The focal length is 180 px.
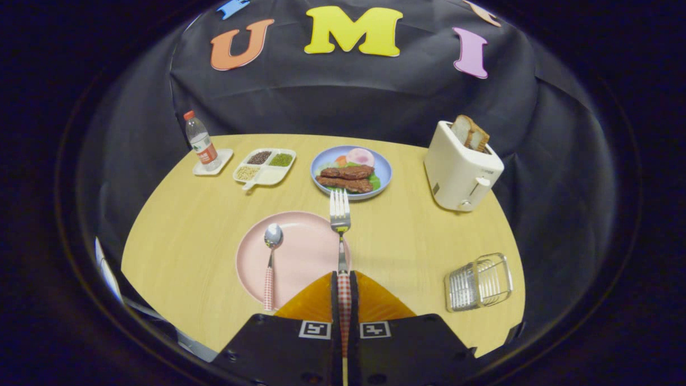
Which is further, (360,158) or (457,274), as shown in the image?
(360,158)

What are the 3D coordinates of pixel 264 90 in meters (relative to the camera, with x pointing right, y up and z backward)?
(-0.320, 0.473, -0.563)

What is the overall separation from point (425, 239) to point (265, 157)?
1.618 feet

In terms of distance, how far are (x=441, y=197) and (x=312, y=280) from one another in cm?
34.7

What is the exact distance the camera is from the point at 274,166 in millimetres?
464

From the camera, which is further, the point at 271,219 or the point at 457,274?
the point at 271,219

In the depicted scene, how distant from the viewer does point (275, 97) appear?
59.1 cm

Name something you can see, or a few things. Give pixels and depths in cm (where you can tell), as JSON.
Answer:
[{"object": "wire cutlery holder", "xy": [479, 282]}, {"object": "bottle", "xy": [200, 141]}, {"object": "blue plate", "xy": [378, 170], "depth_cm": 48.5}, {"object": "toaster", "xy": [460, 170], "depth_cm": 31.0}, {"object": "divided tray", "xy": [265, 167], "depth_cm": 46.1}, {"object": "spoon", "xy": [270, 259], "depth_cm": 28.2}]

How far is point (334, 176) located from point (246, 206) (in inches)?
8.89

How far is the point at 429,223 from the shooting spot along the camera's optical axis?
1.207ft

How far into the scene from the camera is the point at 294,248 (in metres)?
0.312

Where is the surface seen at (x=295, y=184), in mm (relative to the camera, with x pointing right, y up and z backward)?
(-120, 25, -446)

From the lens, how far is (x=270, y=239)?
0.312m

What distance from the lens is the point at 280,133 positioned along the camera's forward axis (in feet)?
2.369

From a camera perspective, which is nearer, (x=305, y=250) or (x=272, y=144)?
(x=305, y=250)

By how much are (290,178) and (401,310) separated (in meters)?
0.437

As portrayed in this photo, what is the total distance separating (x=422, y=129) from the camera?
66.8 cm

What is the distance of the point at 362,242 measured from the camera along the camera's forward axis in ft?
1.104
